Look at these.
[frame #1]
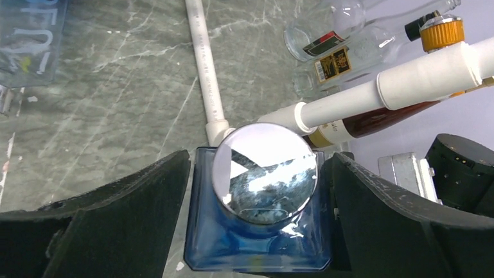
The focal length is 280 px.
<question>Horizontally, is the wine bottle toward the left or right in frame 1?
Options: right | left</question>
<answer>right</answer>
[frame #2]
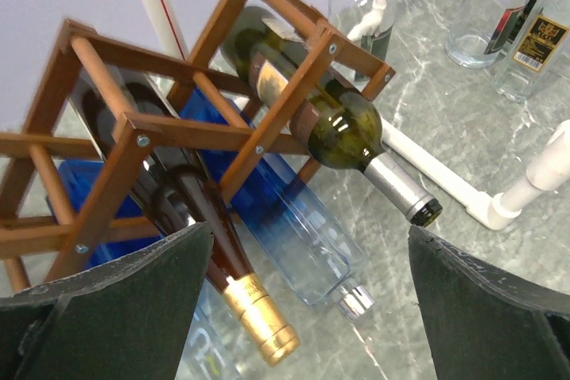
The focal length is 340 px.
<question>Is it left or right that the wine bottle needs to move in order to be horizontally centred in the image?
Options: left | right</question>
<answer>right</answer>
